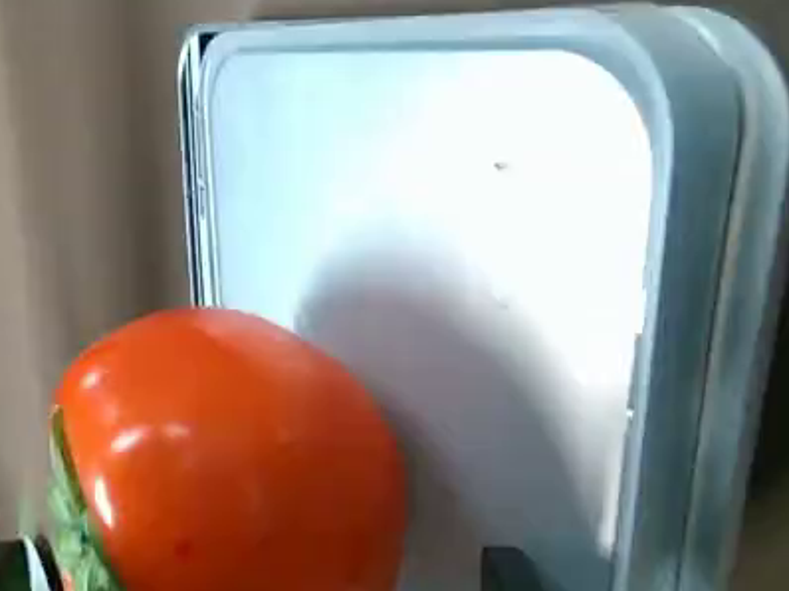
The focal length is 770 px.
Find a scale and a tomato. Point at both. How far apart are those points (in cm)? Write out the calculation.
Scale: at (462, 201), depth ≈ 14.2 cm
Tomato: at (228, 518), depth ≈ 13.7 cm
Difference across the image ≈ 7.1 cm
Depth difference = 14.2 − 13.7 = 0.5 cm
Straight-line distance = √(difference across the image² + depth difference²) = √(7.1² + 0.5²) = 7.1 cm
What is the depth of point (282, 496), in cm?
14.0
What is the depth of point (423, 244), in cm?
15.3
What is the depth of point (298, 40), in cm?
18.0
